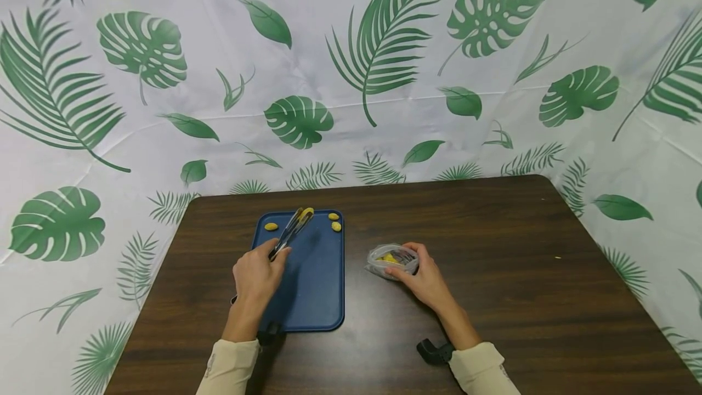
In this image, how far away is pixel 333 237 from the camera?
2.088ft

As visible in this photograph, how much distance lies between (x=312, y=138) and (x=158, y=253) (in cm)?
49.5

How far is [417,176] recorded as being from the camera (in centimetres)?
73.7

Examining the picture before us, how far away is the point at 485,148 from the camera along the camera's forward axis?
66.6cm

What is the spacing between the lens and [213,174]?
703 mm

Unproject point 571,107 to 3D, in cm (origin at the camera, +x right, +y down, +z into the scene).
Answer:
(50.1, -22.5, 58.8)

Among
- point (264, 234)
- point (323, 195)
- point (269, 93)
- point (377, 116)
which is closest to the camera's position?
point (269, 93)

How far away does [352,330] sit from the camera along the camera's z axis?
509 mm

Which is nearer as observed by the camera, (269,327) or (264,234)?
(269,327)

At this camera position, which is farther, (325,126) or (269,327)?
(325,126)

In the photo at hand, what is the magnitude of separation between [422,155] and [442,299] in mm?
383

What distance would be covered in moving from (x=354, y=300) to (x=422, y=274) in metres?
0.154

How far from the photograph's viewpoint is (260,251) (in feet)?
1.506

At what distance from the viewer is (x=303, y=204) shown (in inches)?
28.92

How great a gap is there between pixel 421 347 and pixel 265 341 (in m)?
0.273

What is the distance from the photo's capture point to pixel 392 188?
75.8 centimetres

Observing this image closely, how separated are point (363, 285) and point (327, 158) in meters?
0.351

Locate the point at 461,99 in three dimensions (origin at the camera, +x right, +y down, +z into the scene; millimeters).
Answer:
(239, -231, 552)

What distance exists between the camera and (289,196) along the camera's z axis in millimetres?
766

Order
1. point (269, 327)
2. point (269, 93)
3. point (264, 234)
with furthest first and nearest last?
point (264, 234), point (269, 93), point (269, 327)

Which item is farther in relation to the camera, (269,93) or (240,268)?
(269,93)

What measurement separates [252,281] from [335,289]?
188 millimetres

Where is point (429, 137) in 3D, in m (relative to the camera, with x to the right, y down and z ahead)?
(0.195, -0.163, 0.626)
